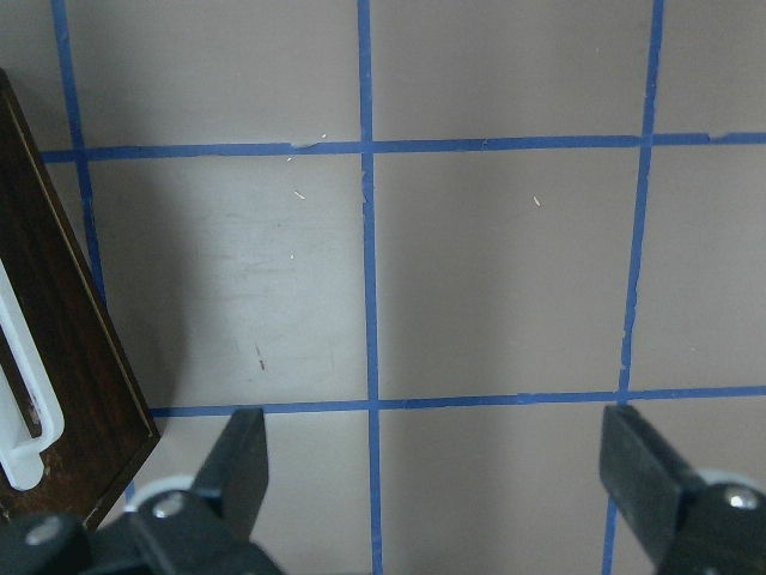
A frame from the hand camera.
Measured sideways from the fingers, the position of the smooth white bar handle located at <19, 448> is 23.9 cm left.
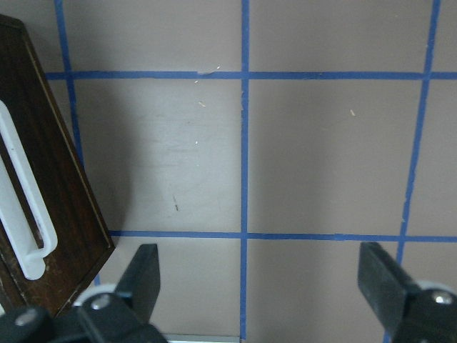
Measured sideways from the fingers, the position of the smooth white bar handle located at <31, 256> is 21.8 cm left.
